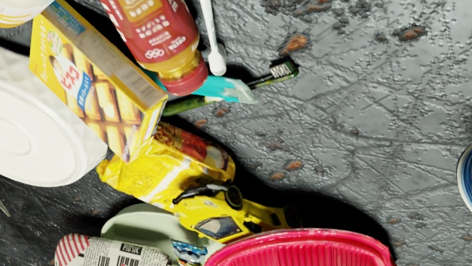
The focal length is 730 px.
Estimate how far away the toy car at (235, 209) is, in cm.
72.0
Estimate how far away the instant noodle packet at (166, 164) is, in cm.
73.4
